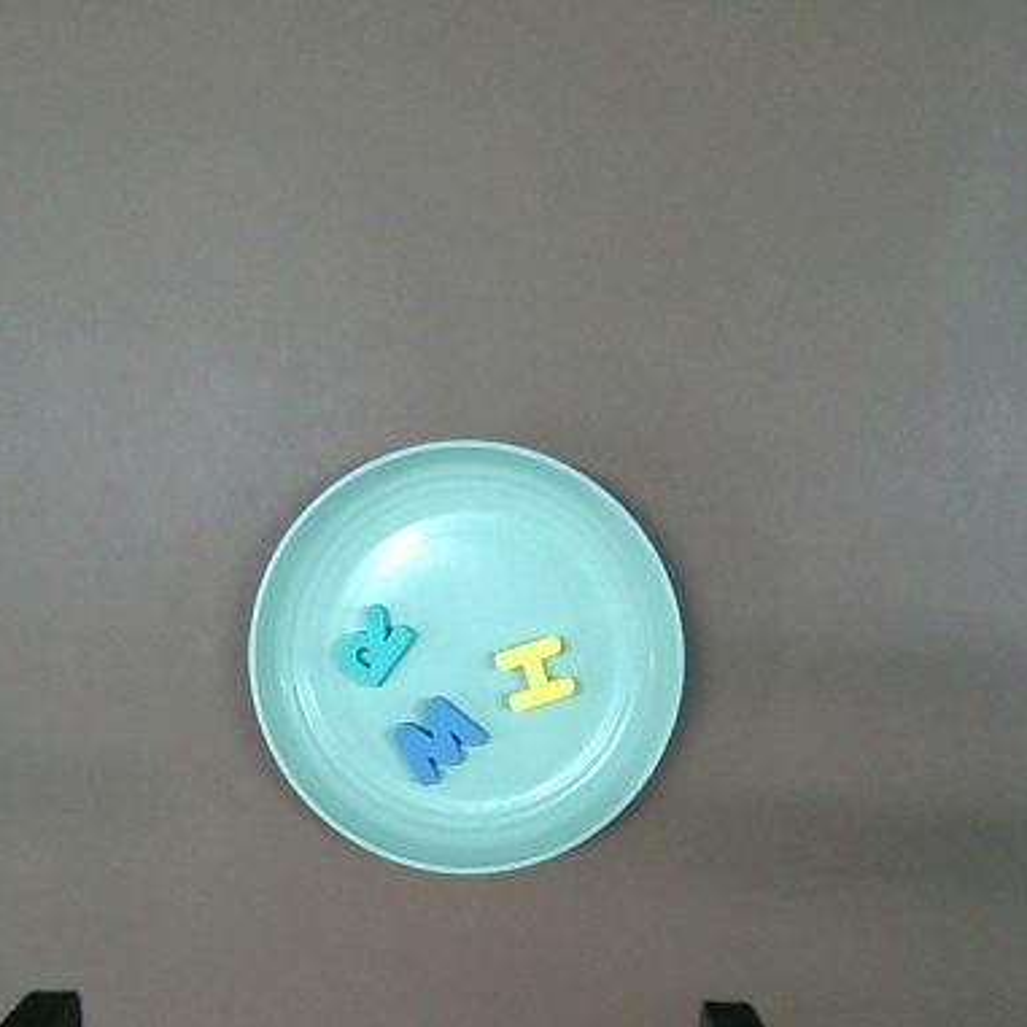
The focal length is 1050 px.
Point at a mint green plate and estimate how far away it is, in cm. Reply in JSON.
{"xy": [489, 545], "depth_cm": 49.0}
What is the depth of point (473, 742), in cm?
49.8
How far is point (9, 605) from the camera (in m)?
0.52
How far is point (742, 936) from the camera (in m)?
0.51
